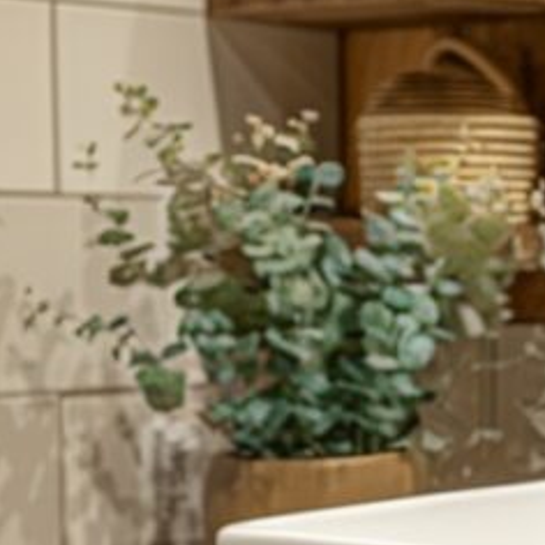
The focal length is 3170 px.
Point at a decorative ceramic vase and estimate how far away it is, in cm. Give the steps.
Location: (292, 497)
Endpoints: (206, 541), (405, 446)
Span in pixels = √((405 - 206)² + (541 - 446)²) = 221 px
True span ≈ 15.6 cm
Distance from the camera = focal length · true span / span in pixels = 3170 · 15.6 / 221 = 223.8 cm
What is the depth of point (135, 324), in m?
2.424
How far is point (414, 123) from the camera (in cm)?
239.3
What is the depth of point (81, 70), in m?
2.380
